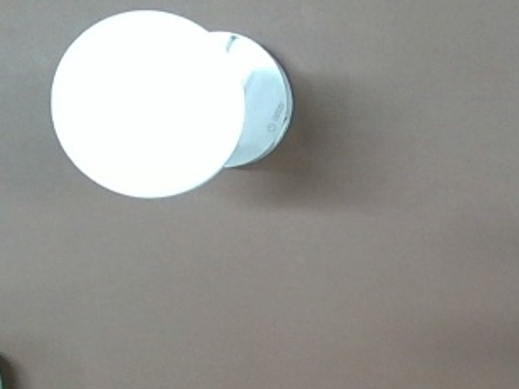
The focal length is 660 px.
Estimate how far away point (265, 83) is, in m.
0.572
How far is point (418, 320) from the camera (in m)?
0.648
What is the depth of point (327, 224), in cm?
63.3
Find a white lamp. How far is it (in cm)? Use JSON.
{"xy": [162, 101], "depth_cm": 39.8}
